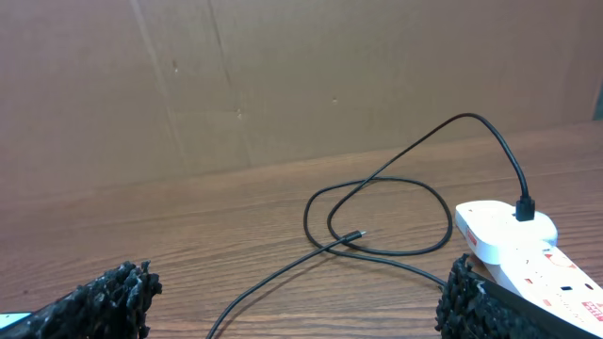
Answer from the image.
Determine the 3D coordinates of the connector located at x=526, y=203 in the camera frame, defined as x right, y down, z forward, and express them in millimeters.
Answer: (201, 32, 268)
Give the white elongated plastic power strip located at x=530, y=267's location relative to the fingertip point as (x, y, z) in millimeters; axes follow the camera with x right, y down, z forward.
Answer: (203, 52, 169)
